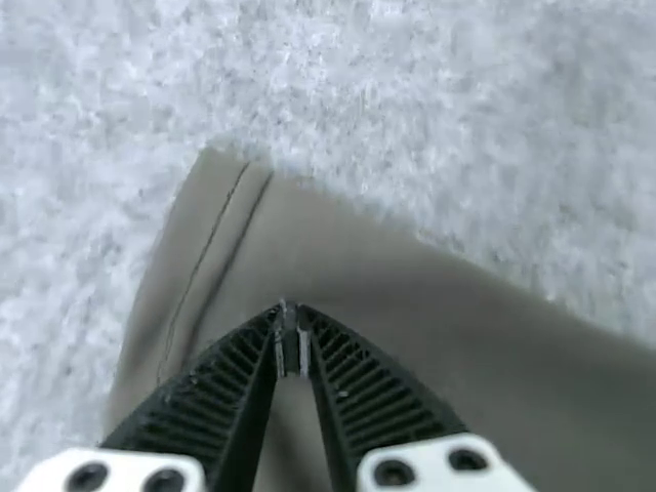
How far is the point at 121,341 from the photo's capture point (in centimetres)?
13.0

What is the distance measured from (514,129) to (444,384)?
7.4 cm

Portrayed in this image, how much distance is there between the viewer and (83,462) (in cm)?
7.1

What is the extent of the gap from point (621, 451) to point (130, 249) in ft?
0.494

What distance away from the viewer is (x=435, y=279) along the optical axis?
12.6 cm

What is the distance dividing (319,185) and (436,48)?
4.8 cm

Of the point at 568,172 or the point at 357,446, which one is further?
the point at 568,172

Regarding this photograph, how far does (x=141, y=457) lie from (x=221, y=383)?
0.076ft

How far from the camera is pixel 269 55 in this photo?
122 millimetres

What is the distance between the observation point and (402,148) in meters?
0.129

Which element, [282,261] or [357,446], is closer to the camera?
[357,446]

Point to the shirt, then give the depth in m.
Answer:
(461,337), 0.129 m

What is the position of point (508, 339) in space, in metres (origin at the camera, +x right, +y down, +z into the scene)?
(0.053, 0.028, 0.129)

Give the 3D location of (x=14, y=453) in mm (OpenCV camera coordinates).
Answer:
(-87, 62, 134)

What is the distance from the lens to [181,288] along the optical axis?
124 millimetres

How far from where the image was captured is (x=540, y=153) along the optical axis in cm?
13.2

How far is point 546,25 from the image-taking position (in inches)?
4.99
